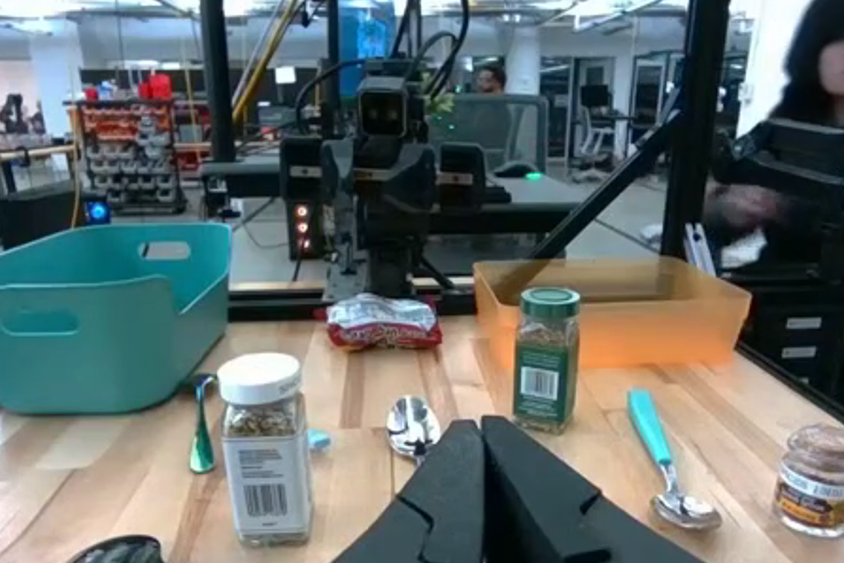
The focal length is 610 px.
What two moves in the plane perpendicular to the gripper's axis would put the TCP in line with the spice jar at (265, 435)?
left: 9.5 cm, down: 10.9 cm
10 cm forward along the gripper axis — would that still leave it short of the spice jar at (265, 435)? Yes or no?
yes
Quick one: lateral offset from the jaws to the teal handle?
right: 16.6 cm
